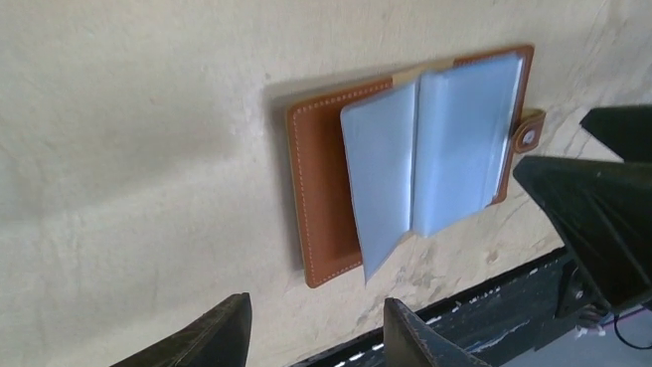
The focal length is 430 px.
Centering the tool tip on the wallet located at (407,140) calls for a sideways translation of 1.7 inches to the right.
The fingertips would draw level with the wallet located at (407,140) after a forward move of 4.2 inches.
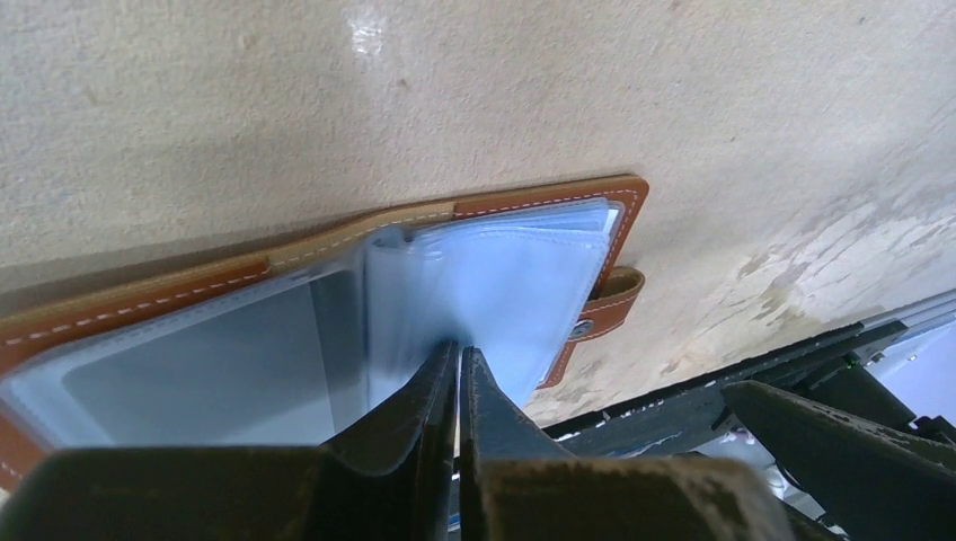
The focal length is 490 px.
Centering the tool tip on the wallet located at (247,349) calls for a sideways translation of 1.9 inches to the left.
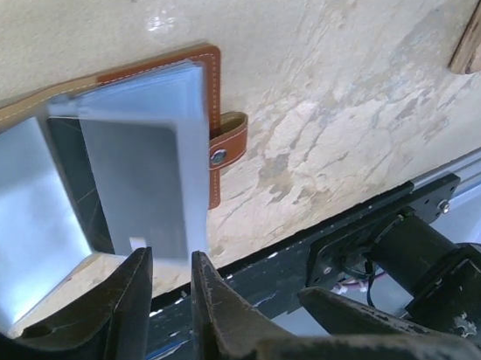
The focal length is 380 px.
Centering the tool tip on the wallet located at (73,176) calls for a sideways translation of 1.8 inches to the left.
